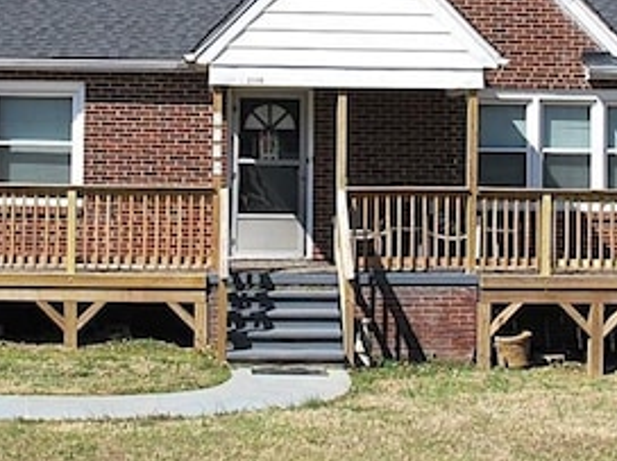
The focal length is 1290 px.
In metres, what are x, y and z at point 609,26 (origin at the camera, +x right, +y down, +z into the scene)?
(3.85, -2.61, 16.49)

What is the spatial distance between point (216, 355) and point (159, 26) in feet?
16.2

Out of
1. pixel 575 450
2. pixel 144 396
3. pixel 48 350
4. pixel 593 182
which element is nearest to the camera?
pixel 575 450

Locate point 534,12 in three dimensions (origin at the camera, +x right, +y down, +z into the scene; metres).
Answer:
(2.90, -2.80, 16.53)

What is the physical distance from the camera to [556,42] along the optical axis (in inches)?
649

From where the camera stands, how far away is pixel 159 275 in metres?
14.1

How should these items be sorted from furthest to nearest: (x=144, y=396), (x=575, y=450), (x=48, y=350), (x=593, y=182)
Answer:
(x=593, y=182) > (x=48, y=350) > (x=144, y=396) > (x=575, y=450)

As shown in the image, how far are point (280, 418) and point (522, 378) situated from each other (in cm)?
378

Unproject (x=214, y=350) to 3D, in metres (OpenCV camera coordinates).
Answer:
(-1.00, 1.26, 13.75)

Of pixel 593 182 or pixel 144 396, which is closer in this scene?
pixel 144 396

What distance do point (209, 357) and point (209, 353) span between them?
0.72 ft

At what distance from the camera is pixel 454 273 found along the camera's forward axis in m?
14.3

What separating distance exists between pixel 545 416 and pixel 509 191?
3744mm

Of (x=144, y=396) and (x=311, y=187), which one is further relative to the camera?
(x=311, y=187)

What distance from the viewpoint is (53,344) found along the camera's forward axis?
582 inches

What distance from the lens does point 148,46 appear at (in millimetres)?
16086

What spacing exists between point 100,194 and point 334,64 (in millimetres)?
2989

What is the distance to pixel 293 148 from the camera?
16.6 meters

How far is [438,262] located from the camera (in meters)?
14.5

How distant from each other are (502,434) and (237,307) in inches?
191

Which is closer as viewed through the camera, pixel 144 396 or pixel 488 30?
pixel 144 396

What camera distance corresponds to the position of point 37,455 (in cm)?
898

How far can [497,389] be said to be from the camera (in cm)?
1259
